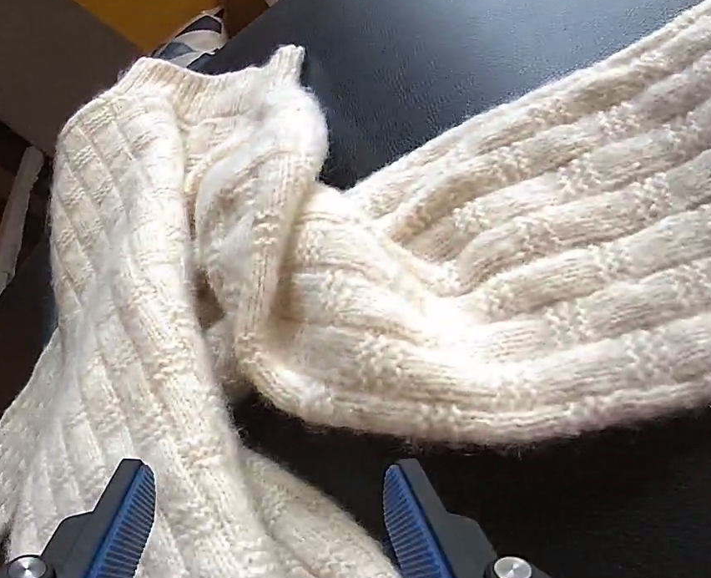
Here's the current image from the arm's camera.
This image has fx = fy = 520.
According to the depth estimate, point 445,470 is 15.1cm from the camera.
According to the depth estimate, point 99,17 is 77.3cm from the camera.
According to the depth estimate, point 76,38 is 79.4cm from the camera.
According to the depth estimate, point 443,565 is 7.8cm from the camera.
